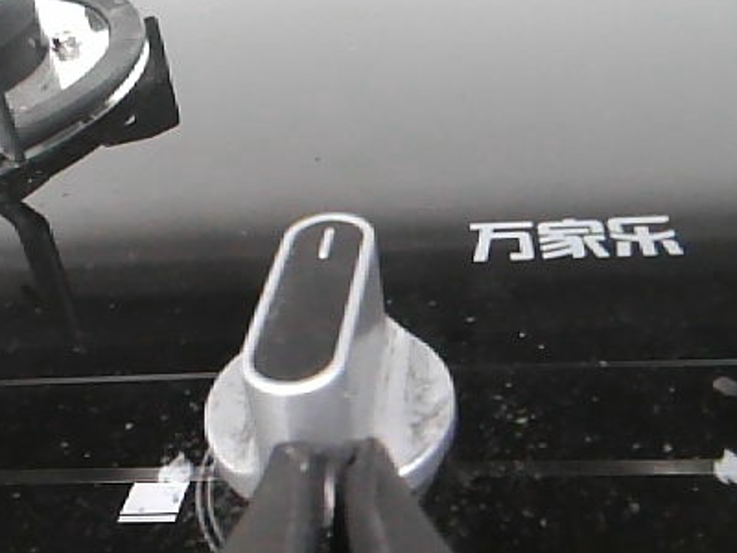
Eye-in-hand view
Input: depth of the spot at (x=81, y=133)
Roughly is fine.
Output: 29 centimeters or so.
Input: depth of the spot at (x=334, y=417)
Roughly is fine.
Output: 13 centimeters or so.
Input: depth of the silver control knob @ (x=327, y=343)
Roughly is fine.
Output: 13 centimeters or so.
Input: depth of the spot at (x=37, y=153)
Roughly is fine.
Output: 27 centimeters or so.
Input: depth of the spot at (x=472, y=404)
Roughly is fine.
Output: 18 centimeters or so.
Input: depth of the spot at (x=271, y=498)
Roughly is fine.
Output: 9 centimeters or so.
